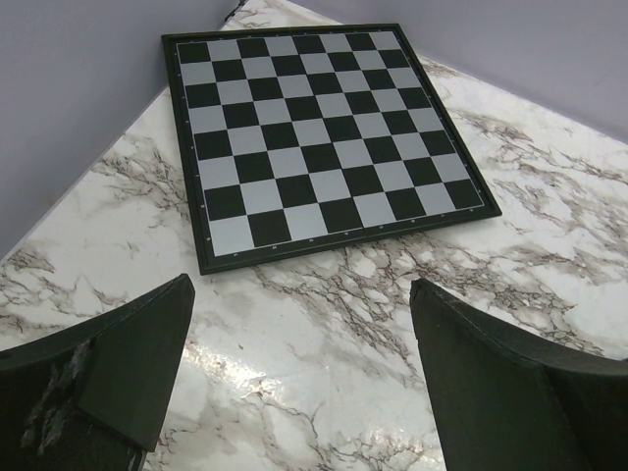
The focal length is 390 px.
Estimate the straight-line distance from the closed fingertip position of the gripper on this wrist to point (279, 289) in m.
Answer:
0.213

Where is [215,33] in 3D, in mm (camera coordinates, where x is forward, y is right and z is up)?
(474, -126, 256)

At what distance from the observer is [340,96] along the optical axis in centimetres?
45.4

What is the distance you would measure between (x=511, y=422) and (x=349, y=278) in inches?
11.83

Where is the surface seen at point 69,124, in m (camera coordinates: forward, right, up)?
(0.379, -0.247, 0.116)

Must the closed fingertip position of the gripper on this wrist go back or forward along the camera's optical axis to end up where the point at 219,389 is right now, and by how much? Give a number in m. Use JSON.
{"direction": "forward", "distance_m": 0.164}

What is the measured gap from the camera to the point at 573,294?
0.404 meters

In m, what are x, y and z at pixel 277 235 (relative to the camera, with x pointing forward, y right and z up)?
(0.359, -0.037, 0.004)

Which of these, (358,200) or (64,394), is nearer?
(64,394)

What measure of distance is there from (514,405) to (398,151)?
15.07 inches

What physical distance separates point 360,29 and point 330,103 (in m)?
0.152

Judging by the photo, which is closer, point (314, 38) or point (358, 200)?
point (358, 200)

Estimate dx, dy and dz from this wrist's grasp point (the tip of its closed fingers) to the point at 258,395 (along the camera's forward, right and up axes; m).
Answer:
(0.166, -0.041, -0.109)

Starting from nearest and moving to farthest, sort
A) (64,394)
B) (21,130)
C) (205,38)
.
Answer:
(64,394) → (21,130) → (205,38)

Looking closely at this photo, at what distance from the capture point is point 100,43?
37.7 centimetres

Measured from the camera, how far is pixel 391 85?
476 mm

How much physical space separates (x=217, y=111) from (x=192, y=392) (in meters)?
0.285

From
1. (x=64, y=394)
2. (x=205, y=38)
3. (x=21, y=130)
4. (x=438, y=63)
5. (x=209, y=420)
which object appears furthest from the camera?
(x=438, y=63)

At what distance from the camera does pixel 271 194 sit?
379 mm

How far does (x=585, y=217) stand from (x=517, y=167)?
0.098 metres

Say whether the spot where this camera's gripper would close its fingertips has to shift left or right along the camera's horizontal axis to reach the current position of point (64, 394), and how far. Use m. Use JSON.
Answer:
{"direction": "left", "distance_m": 0.043}

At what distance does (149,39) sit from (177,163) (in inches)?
6.37

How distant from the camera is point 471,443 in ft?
0.305

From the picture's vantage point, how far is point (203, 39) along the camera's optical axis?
1.527 ft

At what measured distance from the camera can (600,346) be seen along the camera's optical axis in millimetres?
381

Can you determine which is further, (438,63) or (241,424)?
(438,63)

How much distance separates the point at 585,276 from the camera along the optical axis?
0.418 meters
